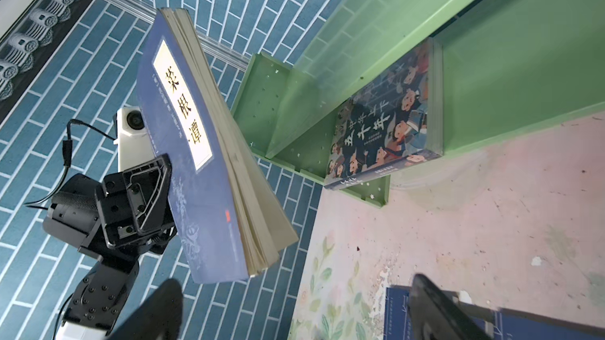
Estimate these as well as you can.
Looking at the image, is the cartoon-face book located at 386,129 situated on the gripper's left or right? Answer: Relative to the gripper, the cartoon-face book located at 386,129 is on the right.
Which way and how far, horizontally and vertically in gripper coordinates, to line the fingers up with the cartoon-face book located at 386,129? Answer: The in-plane displacement from the gripper axis to the cartoon-face book located at 386,129 amounts to 14.5 cm to the right and 8.4 cm down.
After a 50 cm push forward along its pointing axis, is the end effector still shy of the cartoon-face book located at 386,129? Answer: No.
